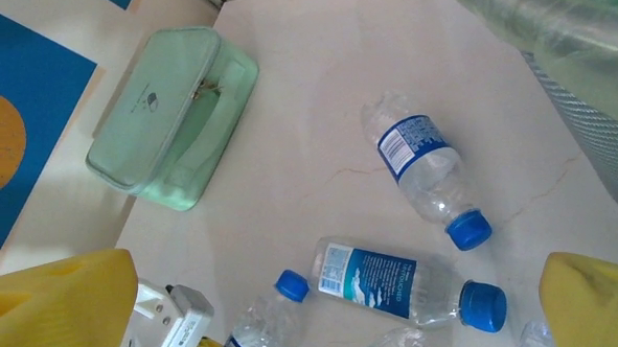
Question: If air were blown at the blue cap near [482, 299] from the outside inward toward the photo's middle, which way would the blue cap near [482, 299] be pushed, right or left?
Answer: Left

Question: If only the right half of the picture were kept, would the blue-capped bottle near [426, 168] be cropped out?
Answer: No

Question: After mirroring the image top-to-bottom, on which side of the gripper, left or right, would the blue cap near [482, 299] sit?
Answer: Right

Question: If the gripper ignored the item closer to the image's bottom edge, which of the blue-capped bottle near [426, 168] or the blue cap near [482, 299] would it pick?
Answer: The blue-capped bottle

